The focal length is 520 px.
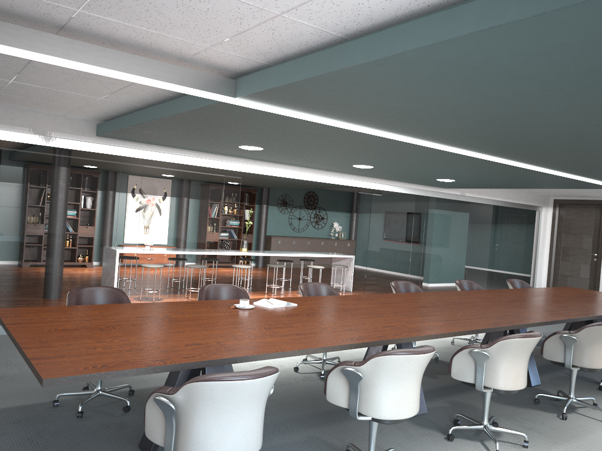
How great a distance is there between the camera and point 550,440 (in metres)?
3.49

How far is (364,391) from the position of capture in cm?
260

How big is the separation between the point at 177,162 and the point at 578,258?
8.39 meters

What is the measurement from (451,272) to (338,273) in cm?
225

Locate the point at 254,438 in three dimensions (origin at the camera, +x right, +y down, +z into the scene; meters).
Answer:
(-0.18, 0.85, 2.07)

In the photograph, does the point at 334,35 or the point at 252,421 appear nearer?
the point at 252,421

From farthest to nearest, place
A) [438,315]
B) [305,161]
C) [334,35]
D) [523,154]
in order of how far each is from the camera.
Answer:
[305,161] > [523,154] > [438,315] > [334,35]

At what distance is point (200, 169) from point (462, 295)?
3298mm

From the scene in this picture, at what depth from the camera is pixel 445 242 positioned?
9096 millimetres

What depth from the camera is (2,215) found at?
5.01m

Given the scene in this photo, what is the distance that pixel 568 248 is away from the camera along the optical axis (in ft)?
34.9

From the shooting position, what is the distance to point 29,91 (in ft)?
13.6

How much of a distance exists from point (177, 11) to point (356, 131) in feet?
6.40

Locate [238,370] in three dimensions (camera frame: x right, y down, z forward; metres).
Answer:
(-0.54, 1.25, 4.51)

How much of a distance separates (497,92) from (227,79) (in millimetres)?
1487

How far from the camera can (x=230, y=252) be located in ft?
21.5

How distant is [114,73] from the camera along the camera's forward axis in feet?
8.70

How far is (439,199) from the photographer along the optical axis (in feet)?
29.3

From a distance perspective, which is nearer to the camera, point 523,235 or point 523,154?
point 523,154

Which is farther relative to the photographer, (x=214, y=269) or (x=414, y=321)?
(x=214, y=269)

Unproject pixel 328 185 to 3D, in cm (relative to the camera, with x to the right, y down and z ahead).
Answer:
(55, -79, 1024)

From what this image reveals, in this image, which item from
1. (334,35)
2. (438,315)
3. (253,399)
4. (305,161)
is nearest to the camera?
(253,399)

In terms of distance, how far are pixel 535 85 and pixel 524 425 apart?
2.54m
